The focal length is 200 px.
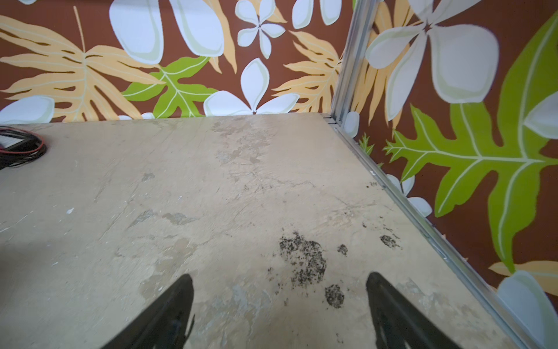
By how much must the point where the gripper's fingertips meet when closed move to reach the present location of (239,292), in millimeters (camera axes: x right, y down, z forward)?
(-36, 51, 85)

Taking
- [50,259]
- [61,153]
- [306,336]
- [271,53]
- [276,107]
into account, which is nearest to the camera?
[306,336]

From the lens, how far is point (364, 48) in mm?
429

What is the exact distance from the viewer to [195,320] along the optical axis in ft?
0.532

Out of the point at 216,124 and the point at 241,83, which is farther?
the point at 241,83

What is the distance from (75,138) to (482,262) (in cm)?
64.4

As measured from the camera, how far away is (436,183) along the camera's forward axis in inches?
11.93

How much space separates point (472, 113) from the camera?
0.817 ft

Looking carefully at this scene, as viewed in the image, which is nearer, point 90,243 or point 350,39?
point 90,243

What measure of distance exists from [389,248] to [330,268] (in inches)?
3.00

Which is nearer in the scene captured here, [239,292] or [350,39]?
[239,292]

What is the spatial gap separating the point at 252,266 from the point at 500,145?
30.7cm

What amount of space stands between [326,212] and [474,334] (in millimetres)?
162

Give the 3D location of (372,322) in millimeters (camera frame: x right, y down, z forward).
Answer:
(41, 59, 84)

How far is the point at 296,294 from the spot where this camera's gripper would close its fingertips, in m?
0.104

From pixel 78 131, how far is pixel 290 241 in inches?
16.72

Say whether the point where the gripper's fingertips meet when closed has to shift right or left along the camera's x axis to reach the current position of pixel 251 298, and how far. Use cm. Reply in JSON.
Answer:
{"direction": "left", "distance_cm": 2.4}

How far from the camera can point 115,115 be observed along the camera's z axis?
424 mm

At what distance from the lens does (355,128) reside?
49.3 cm

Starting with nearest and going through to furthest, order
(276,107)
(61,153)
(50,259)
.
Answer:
(50,259)
(61,153)
(276,107)

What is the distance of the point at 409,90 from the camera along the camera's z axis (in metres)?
0.334

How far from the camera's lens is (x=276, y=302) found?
0.579ft

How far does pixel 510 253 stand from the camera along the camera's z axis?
227 mm

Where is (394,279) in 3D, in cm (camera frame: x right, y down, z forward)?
(11.9, 10.0, 19.9)

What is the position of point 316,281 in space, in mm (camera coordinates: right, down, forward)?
(38, 98, 192)

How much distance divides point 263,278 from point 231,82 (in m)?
0.388

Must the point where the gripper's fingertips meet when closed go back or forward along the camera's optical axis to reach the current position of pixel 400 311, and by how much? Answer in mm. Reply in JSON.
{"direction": "back", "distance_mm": 25}
